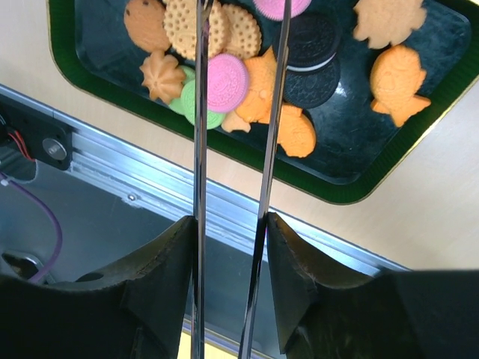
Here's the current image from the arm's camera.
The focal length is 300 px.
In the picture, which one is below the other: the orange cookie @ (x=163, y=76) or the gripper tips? The gripper tips
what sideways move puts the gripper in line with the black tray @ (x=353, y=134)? 4.2 inches to the right
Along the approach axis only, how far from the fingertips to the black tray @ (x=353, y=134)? Roughly 4.7 inches
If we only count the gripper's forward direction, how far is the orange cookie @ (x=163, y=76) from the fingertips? Roughly 5.8 inches
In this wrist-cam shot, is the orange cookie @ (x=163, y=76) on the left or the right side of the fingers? Left
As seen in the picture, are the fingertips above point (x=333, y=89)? No
